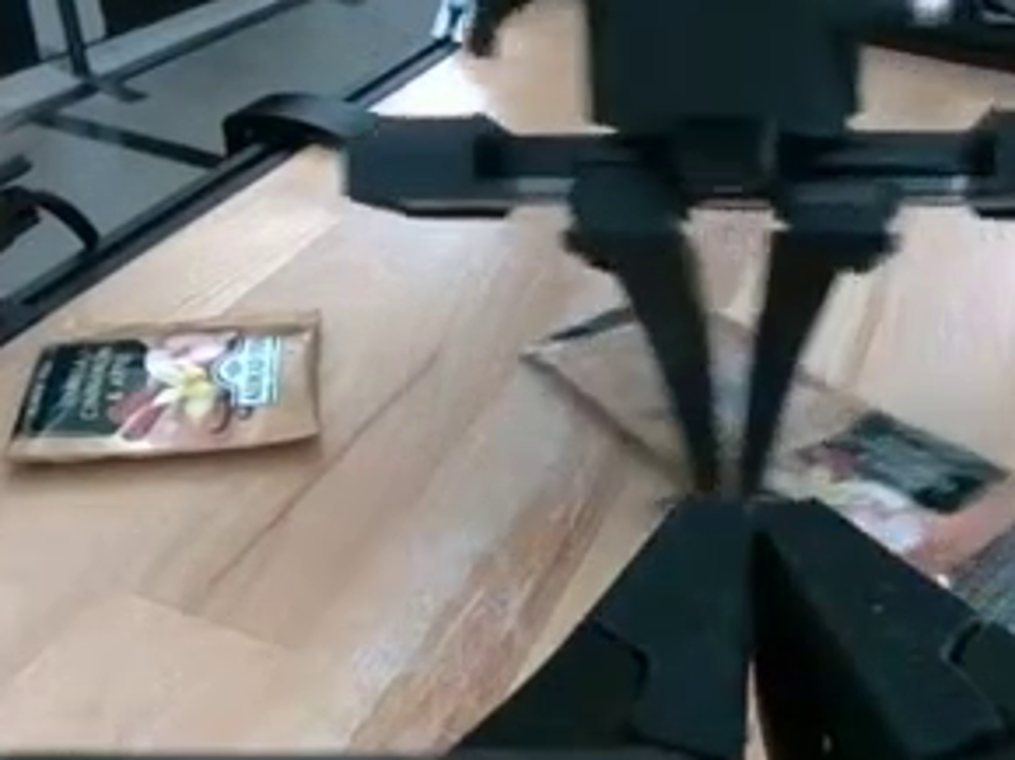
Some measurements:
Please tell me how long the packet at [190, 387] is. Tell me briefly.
I'd put the packet at [190, 387] at 0.075 meters.

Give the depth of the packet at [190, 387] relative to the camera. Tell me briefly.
Somewhere near 0.305 meters.

